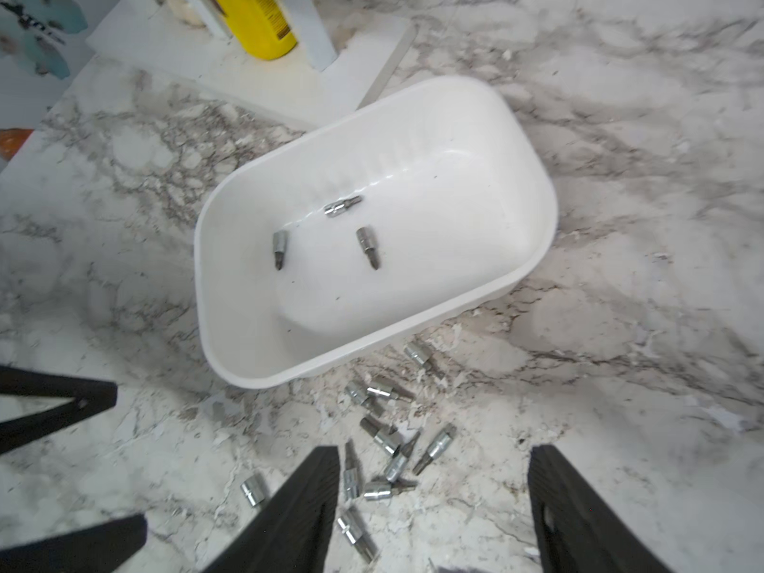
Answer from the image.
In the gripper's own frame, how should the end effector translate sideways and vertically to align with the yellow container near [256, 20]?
172 mm left / 164 mm up

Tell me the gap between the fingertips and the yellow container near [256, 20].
408 mm

